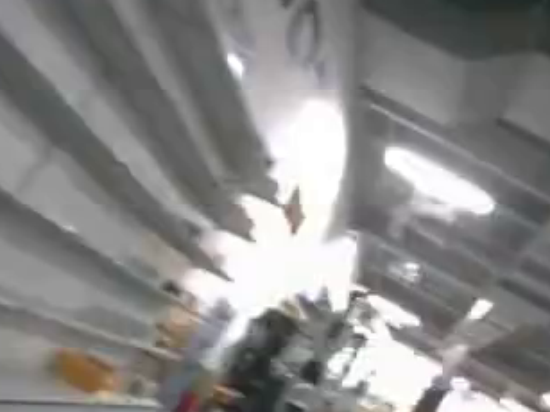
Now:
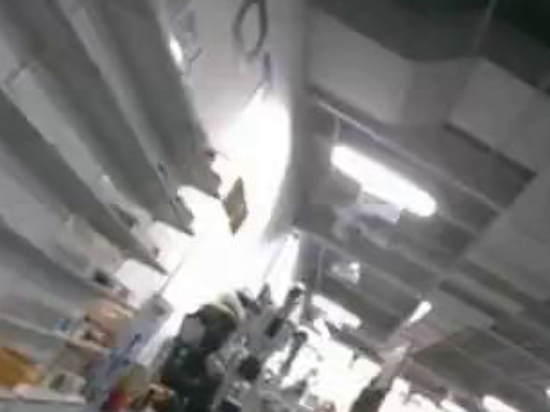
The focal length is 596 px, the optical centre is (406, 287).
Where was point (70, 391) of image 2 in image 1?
[145, 395]
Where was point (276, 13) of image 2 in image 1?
[329, 19]
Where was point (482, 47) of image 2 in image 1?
[536, 41]
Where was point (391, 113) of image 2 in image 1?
[445, 112]
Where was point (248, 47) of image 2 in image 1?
[301, 55]
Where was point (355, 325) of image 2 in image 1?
[413, 324]
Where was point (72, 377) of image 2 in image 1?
[147, 382]
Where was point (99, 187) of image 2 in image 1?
[166, 200]
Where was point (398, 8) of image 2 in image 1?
[449, 7]
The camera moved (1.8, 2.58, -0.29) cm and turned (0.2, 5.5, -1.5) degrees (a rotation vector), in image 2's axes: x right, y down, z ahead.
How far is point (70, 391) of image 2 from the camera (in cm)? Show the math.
Match in image 1: (145, 395)
Lens distortion: small
Without the rotation = (145, 395) rotated by (-0.2, -5.5, 1.5) degrees = (70, 395)
Shift in y = 395 - 391 = 4 px, too small to triangulate
Depth by eye: about 370.6 cm
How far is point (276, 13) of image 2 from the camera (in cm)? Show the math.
Match in image 1: (329, 19)
Lens distortion: small
Without the rotation = (329, 19) rotated by (-0.2, -5.5, 1.5) degrees = (277, 14)
Shift in x = 277 - 276 = 1 px, too small to triangulate
Depth by eye: about 427.0 cm
